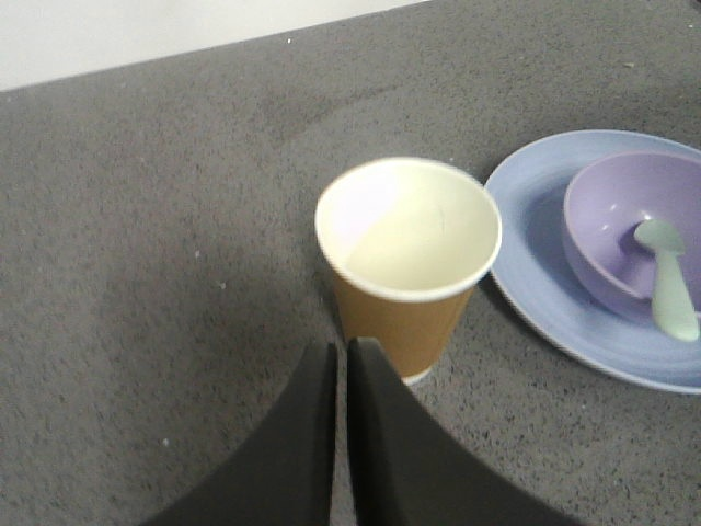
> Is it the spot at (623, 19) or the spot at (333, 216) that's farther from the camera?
The spot at (623, 19).
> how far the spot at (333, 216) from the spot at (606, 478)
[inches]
Roughly 8.4 inches.
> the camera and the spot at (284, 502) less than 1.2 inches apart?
No.
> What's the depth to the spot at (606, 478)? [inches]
Roughly 12.1 inches.
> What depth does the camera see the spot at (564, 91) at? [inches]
Roughly 20.1 inches.
